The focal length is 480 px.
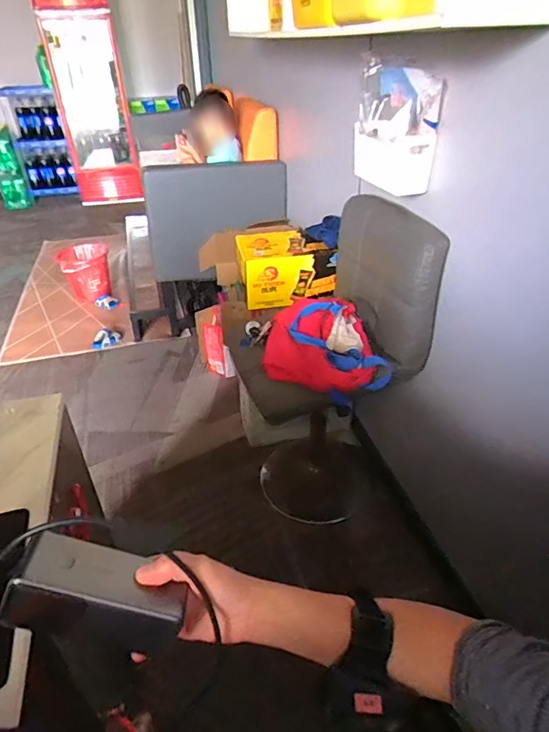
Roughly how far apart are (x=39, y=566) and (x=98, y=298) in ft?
6.965

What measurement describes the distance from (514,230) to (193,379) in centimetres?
140.4

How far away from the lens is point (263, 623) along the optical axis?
0.400 meters

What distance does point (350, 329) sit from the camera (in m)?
1.185

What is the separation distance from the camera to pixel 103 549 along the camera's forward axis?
37.9 centimetres

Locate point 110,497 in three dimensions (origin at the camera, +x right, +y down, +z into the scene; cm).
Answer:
(-51.5, 41.4, 149.6)

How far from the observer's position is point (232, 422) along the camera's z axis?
181.9 centimetres

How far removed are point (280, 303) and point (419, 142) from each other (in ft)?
2.108

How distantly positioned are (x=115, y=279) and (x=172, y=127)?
34.38 inches

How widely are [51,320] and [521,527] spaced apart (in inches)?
80.63

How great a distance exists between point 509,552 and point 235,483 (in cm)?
92.7

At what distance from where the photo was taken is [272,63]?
1.617 metres

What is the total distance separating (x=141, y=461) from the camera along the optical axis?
1584mm

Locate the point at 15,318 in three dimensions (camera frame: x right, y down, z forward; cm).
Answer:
(-122.0, -22.5, 224.6)

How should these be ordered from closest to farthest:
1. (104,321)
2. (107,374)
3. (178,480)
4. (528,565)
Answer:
(528,565)
(178,480)
(107,374)
(104,321)

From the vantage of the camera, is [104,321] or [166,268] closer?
[166,268]

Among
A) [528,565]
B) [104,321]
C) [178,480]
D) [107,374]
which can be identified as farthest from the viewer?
[104,321]

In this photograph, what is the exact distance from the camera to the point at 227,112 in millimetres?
1719

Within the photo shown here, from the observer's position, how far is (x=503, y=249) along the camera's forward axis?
2.255 feet

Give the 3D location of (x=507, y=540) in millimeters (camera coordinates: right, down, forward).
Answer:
(516, 386, 1054)

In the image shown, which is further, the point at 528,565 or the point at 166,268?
the point at 166,268

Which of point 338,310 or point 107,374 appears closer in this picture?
point 338,310

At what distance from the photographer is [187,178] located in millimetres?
1754
